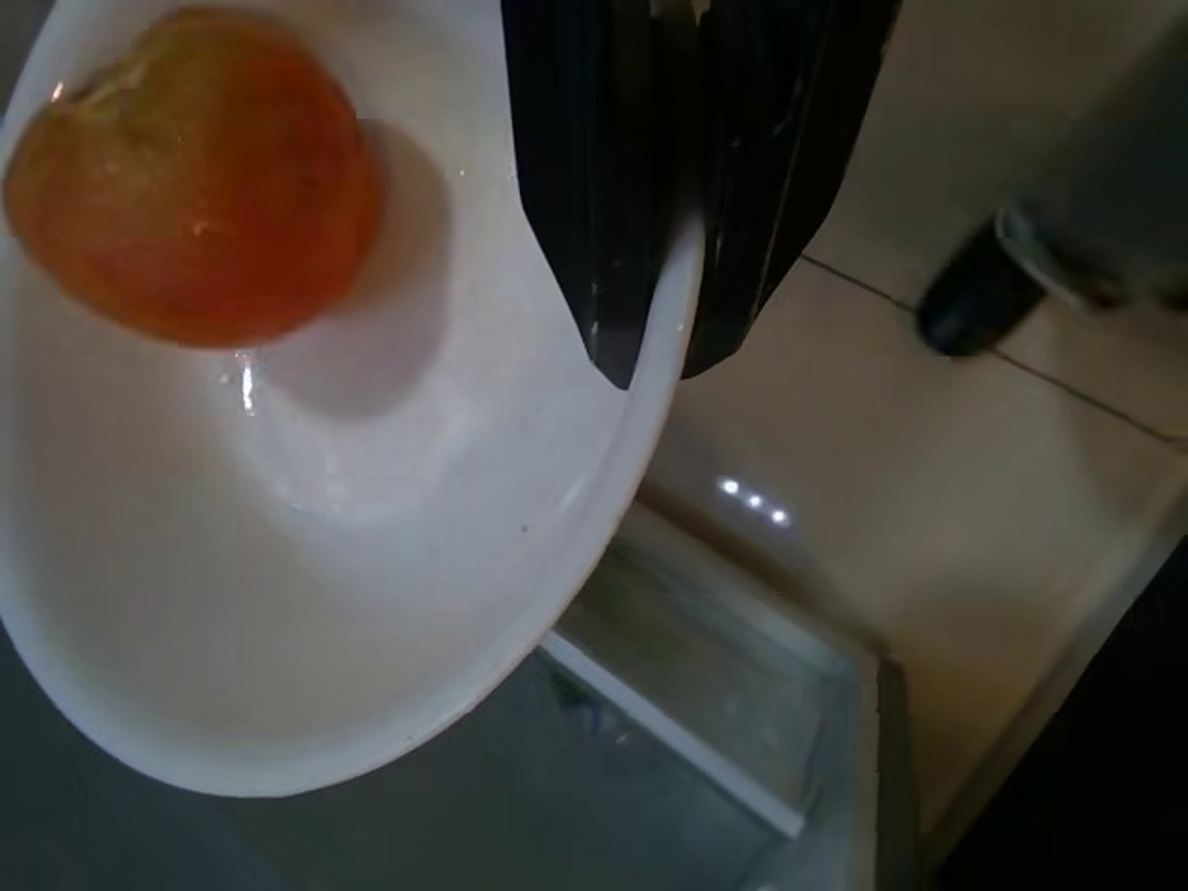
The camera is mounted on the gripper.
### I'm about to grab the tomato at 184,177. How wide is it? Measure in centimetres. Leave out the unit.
5.6

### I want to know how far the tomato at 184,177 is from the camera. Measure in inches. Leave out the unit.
4.2

